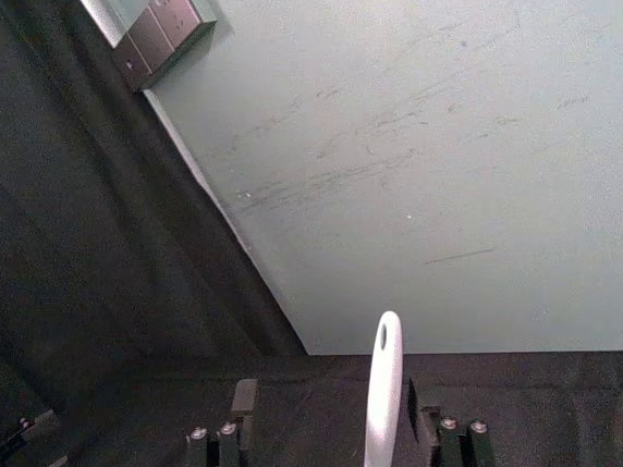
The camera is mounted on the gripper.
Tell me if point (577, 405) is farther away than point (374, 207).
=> No
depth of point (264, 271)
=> Roughly 98.7 cm
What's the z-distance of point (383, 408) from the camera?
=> Roughly 15.5 cm
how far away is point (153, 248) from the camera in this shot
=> Roughly 90.0 cm
